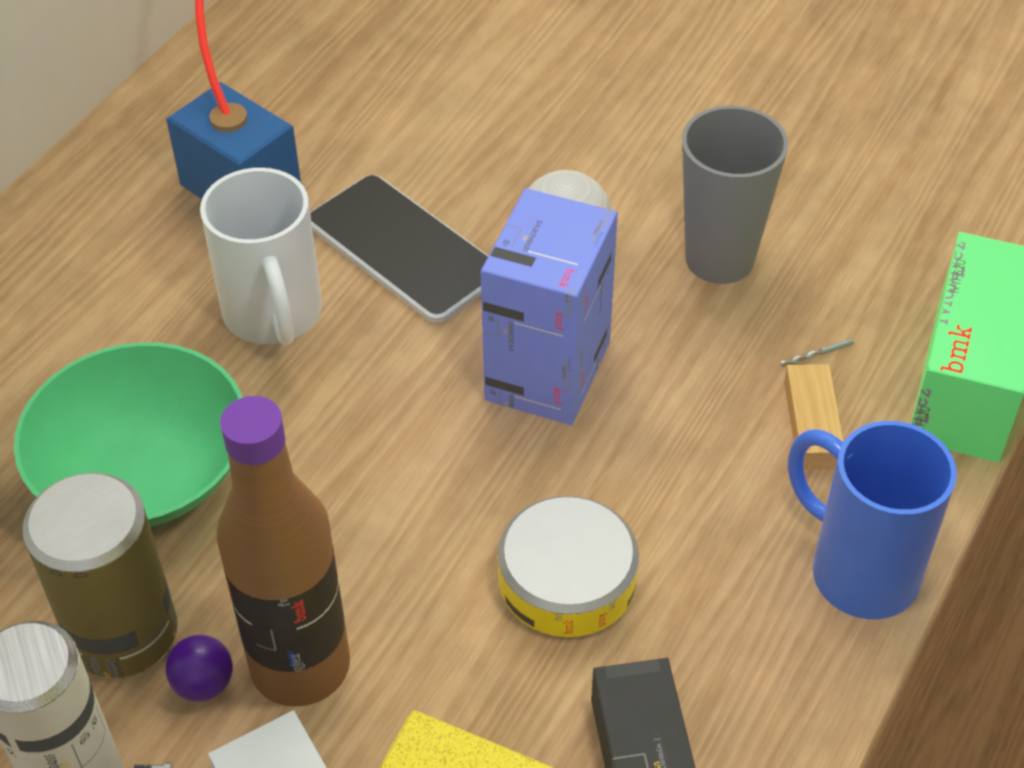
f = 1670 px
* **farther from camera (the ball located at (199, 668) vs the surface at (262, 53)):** The surface at (262, 53).
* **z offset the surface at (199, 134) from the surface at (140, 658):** 21.6 centimetres.
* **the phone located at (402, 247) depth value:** 120.0 centimetres.
